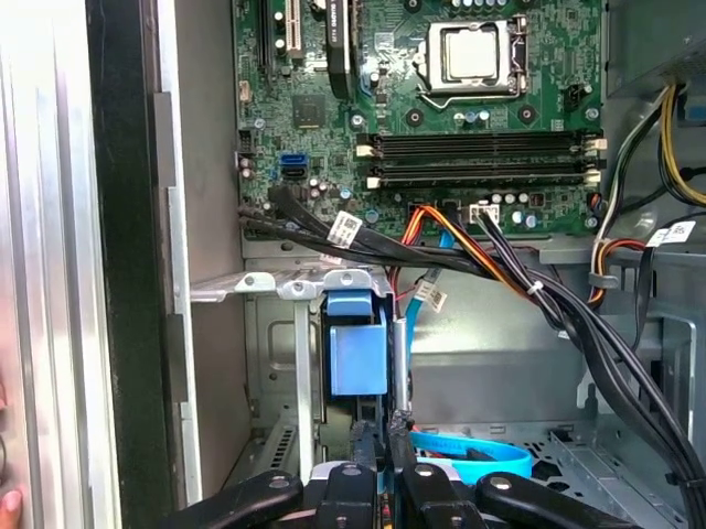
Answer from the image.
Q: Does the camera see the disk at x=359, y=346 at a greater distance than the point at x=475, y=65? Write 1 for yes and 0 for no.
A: 0
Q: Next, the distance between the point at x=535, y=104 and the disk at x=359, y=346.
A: It comes to 22.3 centimeters.
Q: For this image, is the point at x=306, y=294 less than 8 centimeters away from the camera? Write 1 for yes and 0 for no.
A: 0
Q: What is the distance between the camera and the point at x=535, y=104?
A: Roughly 29.0 centimeters.
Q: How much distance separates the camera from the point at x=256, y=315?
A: I'd estimate 31.9 centimeters.
